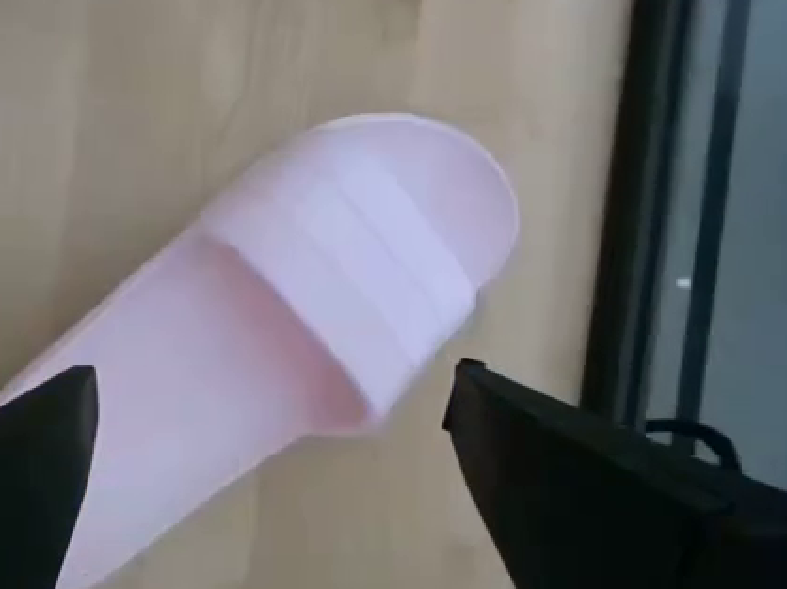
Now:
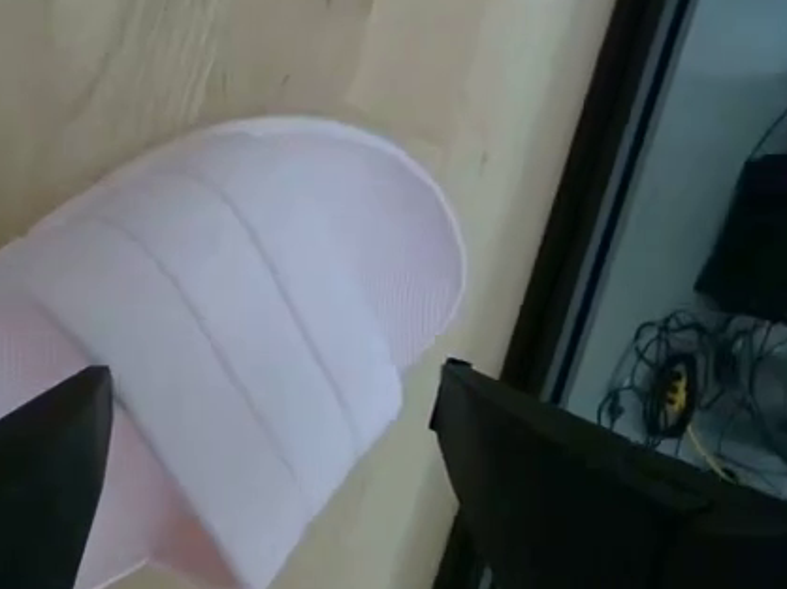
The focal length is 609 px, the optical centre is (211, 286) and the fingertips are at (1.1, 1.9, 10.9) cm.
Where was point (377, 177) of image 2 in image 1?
[438, 149]
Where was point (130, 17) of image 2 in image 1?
[250, 74]
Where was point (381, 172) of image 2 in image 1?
[441, 145]
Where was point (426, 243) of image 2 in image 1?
[489, 193]
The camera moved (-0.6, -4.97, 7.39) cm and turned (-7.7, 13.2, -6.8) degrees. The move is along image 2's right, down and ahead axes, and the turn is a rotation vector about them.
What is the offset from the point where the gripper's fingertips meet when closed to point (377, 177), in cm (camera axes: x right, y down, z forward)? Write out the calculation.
Same point in image 1: (438, 149)
Lens distortion: small
Corrected for the turn = (438, 149) rotated by (7.7, -13.2, 6.8) degrees = (312, 90)
Disparity in y = 90 − 177 = -87 px
Pixels from centre = 90 − 286 = -196 px
Depth = (focal length × move down − pixels from centre × move ahead) / disparity = (609 × (-4.97) − (-196) × 7.39) / (-87) = (-3026.73 − (-1448.44)) / (-87) = -1578.29 / (-87) = 18.1 cm
Right of the camera = (x − centre x) × depth / focal length = (377 − 211) × 18.1 / 609 = 4.9 cm
Down from the camera = (y − centre y) × depth / focal length = (177 − 286) × 18.1 / 609 = -3.2 cm
Offset = (right, down, depth) − fingertips = (4.9, -3.2, 18.1) − (1.1, 1.9, 10.9) = (3.8, -5.1, 7.2) cm
Between the fingers? no
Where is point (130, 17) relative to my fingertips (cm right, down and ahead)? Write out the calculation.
Same point in image 1: (250, 74)
Lens distortion: small
Corrected for the turn = (250, 74) rotated by (7.7, -13.2, 6.8) degrees = (139, -27)
Disparity in y = -27 − 17 = -44 px
Pixels from centre = -27 − 286 = -313 px
Depth = (focal length × move down − pixels from centre × move ahead) / disparity = (609 × (-4.97) − (-313) × 7.39) / (-44) = (-3026.73 − (-2313.07)) / (-44) = -713.66 / (-44) = 16.2 cm
Right of the camera = (x − centre x) × depth / focal length = (130 − 211) × 16.2 / 609 = -2.2 cm
Down from the camera = (y − centre y) × depth / focal length = (17 − 286) × 16.2 / 609 = -7.2 cm
Offset = (right, down, depth) − fingertips = (-2.2, -7.2, 16.2) − (1.1, 1.9, 10.9) = (-3.3, -9.1, 5.3) cm
Between the fingers? no
